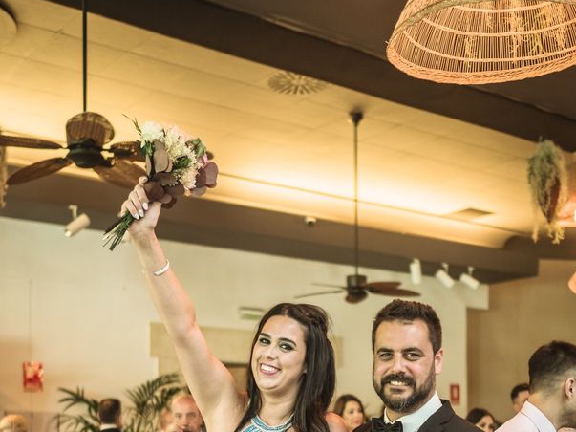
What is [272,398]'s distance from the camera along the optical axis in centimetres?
273

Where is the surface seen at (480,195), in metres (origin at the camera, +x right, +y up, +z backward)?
(2.18, 0.23, -11.22)

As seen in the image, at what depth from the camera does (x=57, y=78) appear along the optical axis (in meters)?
7.47

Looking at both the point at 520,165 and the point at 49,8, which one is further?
the point at 520,165

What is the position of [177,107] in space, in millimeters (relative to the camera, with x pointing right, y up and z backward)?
(-913, 893, -8183)

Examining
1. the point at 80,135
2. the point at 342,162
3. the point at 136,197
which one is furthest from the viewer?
the point at 342,162

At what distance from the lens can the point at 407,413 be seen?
2.61 meters

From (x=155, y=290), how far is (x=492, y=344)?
13.2m

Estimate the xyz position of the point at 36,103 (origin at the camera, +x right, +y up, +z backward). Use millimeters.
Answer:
(-2066, 923, -8170)

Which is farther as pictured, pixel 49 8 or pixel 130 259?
pixel 130 259

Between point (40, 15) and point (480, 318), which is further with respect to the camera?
point (480, 318)

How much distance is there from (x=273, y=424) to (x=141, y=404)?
8.23 m

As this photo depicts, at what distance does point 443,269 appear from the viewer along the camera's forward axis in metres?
13.2

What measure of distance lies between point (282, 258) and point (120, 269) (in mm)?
2258

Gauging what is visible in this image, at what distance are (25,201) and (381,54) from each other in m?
4.54

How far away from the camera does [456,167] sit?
32.8 feet

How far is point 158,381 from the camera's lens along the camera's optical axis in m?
11.0

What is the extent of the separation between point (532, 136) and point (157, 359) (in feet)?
18.0

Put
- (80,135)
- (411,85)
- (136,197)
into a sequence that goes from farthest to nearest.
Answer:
(411,85)
(80,135)
(136,197)

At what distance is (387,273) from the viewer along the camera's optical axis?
1337cm

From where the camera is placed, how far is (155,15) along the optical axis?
5788 mm

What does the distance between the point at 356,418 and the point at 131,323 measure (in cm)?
429

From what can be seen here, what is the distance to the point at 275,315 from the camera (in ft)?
9.21
